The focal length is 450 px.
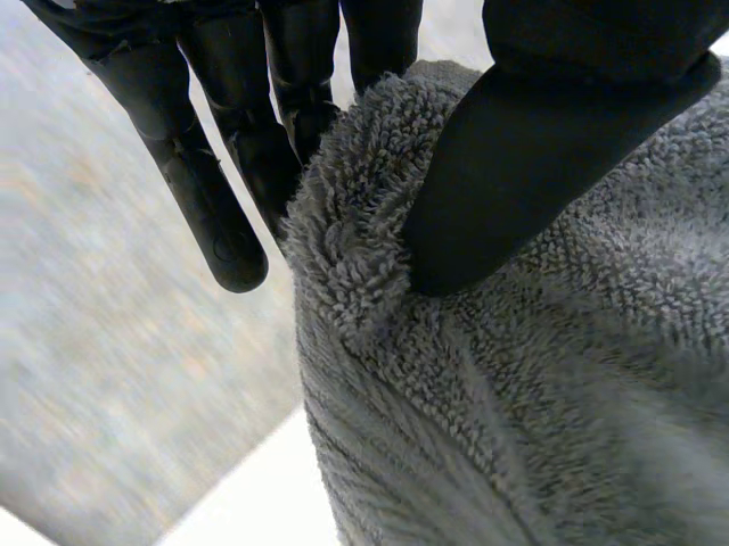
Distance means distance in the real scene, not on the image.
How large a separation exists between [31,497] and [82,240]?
0.313 meters

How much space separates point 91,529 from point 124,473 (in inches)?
3.01

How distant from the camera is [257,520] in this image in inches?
19.15

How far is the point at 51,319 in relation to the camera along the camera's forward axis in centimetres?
51.9

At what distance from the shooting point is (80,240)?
0.521m

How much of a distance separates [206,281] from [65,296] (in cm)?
15.9

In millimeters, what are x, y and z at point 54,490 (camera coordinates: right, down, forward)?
(-376, 259, 535)

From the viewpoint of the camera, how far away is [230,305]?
1.923ft

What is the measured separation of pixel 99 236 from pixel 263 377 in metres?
0.269

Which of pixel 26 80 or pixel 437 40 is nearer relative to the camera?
pixel 26 80

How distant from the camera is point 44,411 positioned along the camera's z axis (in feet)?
1.720

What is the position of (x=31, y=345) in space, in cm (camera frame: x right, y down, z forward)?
(-38.8, 8.0, 51.4)

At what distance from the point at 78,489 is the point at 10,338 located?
0.202 meters

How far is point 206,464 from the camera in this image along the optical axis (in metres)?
0.594

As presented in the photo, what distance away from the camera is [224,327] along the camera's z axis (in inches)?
23.09

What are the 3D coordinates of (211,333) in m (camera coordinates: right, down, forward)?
(-0.201, 0.074, 0.581)

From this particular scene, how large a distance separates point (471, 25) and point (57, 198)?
606 mm

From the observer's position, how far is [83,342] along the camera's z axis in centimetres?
53.2

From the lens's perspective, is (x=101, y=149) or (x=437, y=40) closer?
(x=101, y=149)

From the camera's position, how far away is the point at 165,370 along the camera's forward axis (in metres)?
0.566

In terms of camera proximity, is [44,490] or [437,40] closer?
[44,490]
